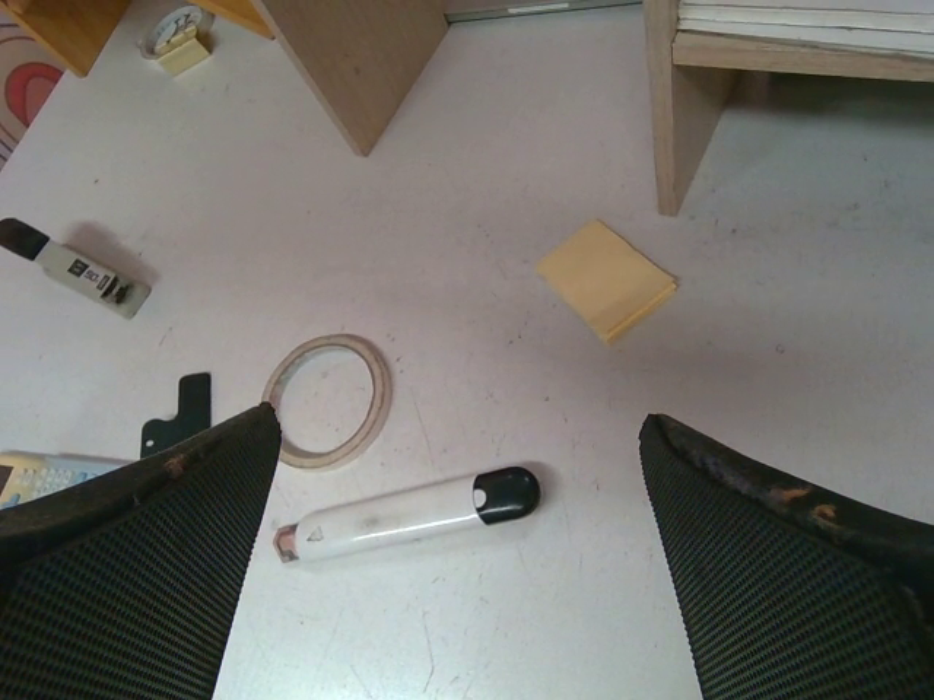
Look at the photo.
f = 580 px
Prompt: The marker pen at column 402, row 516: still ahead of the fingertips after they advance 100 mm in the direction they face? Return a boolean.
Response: False

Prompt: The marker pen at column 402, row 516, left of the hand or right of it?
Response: Left

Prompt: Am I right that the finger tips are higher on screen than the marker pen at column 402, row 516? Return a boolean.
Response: True

